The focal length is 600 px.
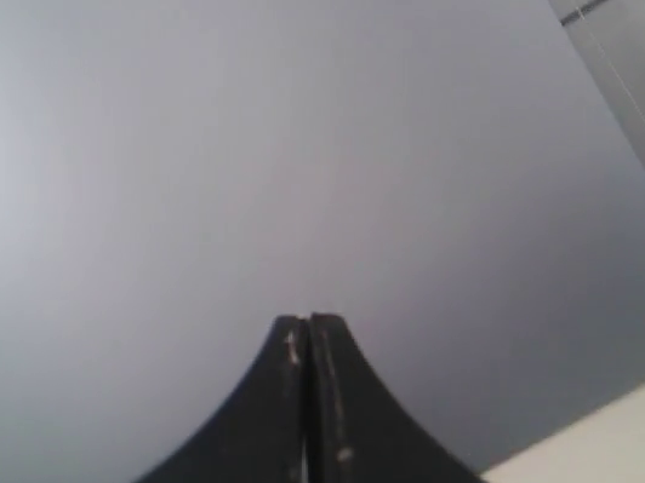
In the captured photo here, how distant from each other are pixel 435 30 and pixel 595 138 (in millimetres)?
308

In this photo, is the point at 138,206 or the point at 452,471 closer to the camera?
the point at 452,471

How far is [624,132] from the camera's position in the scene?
98.2cm

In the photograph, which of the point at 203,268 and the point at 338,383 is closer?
the point at 338,383

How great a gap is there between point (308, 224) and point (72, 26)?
505mm

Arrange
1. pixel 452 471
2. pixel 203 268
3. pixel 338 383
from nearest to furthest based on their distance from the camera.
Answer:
1. pixel 452 471
2. pixel 338 383
3. pixel 203 268

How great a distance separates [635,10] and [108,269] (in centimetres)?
96.8

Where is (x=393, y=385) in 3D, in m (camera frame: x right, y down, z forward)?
(0.111, 0.225, 0.960)

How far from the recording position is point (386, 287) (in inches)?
37.68

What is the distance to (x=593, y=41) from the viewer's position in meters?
0.993

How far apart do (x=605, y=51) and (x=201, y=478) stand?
3.612 ft

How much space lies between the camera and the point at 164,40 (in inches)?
37.66

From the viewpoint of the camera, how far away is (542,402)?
0.964m

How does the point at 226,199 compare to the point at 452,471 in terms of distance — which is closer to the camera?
the point at 452,471

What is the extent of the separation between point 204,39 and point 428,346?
0.613 meters

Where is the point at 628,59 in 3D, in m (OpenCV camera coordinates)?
(0.509, -0.303, 0.992)

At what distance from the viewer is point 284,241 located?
955 millimetres

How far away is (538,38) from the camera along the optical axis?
95.7cm

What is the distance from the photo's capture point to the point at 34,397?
37.69 inches

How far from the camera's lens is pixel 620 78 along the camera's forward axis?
39.12 inches

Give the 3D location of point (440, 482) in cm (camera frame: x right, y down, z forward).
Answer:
(1.3, 2.6, 6.7)

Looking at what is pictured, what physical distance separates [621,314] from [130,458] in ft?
2.617

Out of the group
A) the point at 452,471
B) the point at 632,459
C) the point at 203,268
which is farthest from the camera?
the point at 203,268
